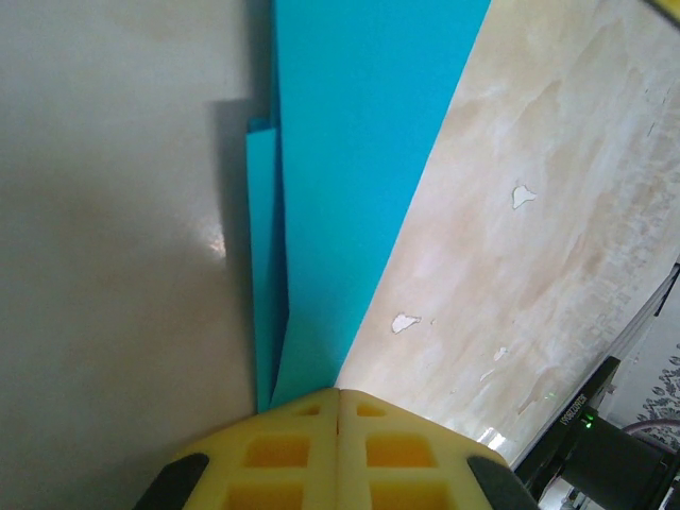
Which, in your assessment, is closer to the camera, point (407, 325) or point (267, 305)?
point (267, 305)

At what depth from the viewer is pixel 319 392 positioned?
0.288ft

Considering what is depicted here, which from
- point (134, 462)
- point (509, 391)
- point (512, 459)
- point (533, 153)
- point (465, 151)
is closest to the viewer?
point (134, 462)

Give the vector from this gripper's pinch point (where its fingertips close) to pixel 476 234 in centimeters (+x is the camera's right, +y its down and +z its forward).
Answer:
(3.7, -4.1, 1.6)

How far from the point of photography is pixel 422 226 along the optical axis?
91mm

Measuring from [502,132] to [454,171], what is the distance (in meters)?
0.018

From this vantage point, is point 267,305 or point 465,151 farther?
point 465,151

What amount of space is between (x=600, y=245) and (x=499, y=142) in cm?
14.1

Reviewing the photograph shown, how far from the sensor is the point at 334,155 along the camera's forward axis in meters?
0.061

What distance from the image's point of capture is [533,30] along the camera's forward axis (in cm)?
8.9

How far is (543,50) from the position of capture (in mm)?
95

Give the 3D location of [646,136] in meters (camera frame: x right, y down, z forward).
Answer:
(0.138, -0.054, 0.182)

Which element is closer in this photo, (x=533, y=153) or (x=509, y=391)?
(x=533, y=153)

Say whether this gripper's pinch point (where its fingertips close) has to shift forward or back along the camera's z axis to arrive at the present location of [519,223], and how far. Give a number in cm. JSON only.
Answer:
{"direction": "forward", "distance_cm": 3.2}

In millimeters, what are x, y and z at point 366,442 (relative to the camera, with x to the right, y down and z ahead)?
(6, 31, 70)

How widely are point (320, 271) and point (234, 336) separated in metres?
0.017

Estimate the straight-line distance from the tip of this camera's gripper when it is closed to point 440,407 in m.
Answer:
0.064

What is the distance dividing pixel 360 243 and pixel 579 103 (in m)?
0.093

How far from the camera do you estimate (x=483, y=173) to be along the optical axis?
0.100m

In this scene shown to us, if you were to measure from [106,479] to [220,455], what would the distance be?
17 millimetres

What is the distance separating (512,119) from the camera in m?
0.099

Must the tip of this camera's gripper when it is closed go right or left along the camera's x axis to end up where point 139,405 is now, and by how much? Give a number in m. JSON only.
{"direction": "left", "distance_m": 0.029}

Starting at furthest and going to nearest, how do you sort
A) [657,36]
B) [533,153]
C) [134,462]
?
[657,36]
[533,153]
[134,462]

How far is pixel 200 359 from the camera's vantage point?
2.53 inches

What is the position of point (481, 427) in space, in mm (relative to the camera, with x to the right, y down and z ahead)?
(68, 77, 190)

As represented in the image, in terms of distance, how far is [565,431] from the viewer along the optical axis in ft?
1.107

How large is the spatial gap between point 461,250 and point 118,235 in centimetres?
8.3
